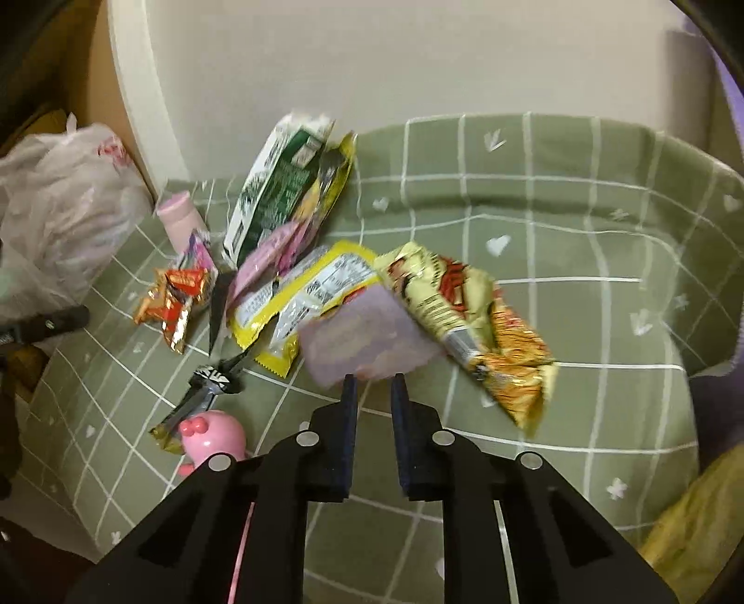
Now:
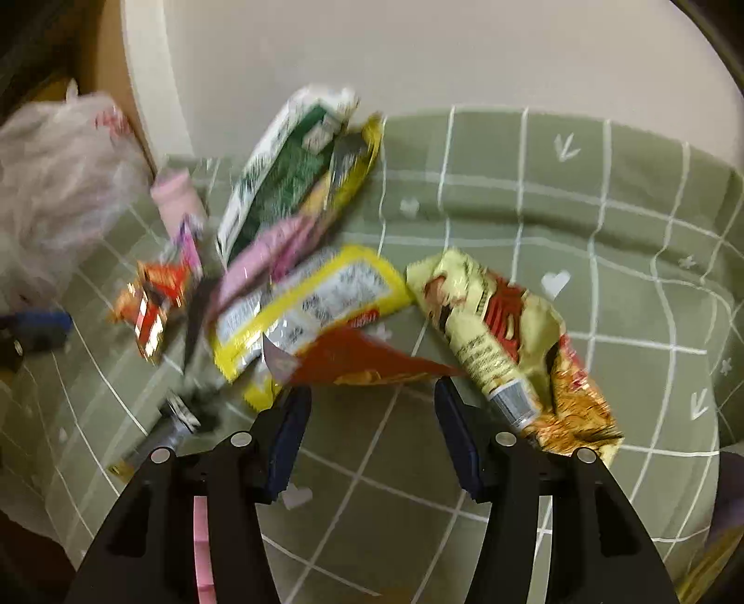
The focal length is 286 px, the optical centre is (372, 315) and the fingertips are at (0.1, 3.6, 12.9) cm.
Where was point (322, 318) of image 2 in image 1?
[323, 297]
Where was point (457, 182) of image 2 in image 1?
[415, 179]
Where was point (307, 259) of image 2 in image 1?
[305, 254]
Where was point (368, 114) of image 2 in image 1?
[342, 133]
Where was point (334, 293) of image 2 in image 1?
[331, 278]
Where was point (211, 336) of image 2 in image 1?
[231, 321]
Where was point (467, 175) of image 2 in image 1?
[421, 175]
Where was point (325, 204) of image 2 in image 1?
[316, 208]
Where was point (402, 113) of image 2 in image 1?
[368, 131]
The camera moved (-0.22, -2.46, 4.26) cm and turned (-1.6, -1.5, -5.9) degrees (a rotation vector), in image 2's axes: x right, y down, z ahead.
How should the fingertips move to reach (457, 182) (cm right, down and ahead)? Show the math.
Same point in image 1: (415, 179)
Lens distortion: too large to triangulate
Depth by eye ≈ 15.2 cm
Right of the camera ≈ 5.1 cm
Down from the camera ≈ -7.9 cm
From the fingertips = (right, down, depth) - fingertips = (5.1, -7.9, 15.2) - (0.1, 3.6, 12.9) = (5.0, -11.5, 2.3) cm
Between the fingers? no
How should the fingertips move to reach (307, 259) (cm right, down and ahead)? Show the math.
Same point in image 1: (305, 254)
Lens distortion: too large to triangulate
Depth by eye ≈ 17.1 cm
Right of the camera = (x - centre x) * depth / focal length = (307 - 372) * 17.1 / 286 = -3.9 cm
Down from the camera = (y - centre y) * depth / focal length = (259 - 315) * 17.1 / 286 = -3.3 cm
From the fingertips = (right, down, depth) - fingertips = (-3.9, -3.3, 17.1) - (0.1, 3.6, 12.9) = (-4.0, -6.9, 4.2) cm
Between the fingers? no
